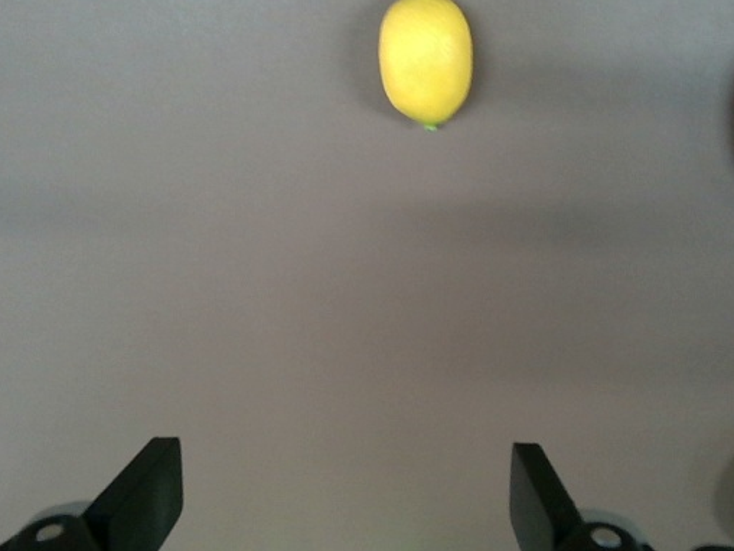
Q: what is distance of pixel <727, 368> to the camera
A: Estimated at 50.4 cm.
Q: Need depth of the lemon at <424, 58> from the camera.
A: It's about 35.0 cm away.
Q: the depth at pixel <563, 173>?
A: Maybe 43.6 cm.
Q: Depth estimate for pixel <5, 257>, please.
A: Around 48.0 cm.
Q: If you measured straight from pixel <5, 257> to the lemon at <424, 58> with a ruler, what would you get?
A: About 38.8 cm.
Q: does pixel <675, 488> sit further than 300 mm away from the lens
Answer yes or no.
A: yes
